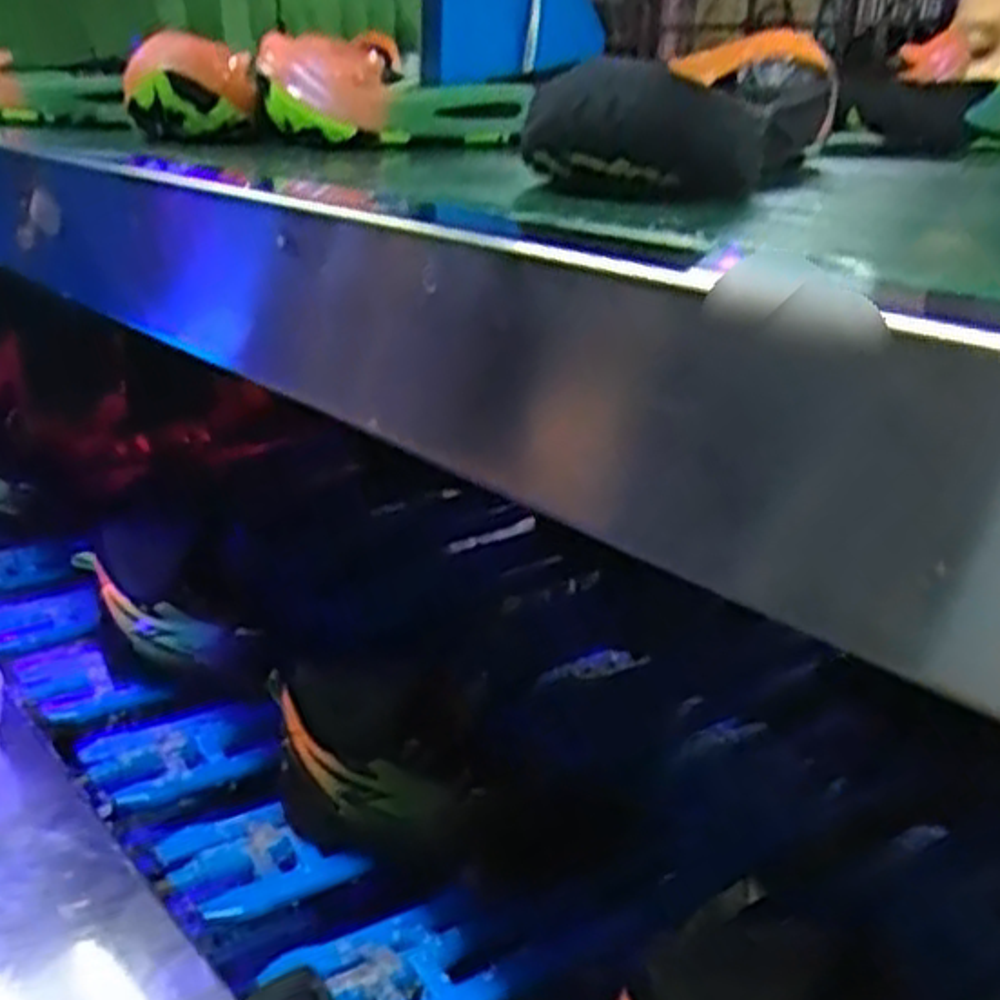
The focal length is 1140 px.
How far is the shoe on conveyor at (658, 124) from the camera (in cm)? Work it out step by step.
Opposite edges: (521, 152), (837, 100)
True size ≈ 14.8 cm
Size in the image = sqrt((837 - 521)^2 + (152 - 100)^2) = 320 px
Distance = focal length * true size / size in the image = 1140 * 14.8 / 320 = 52.7 cm
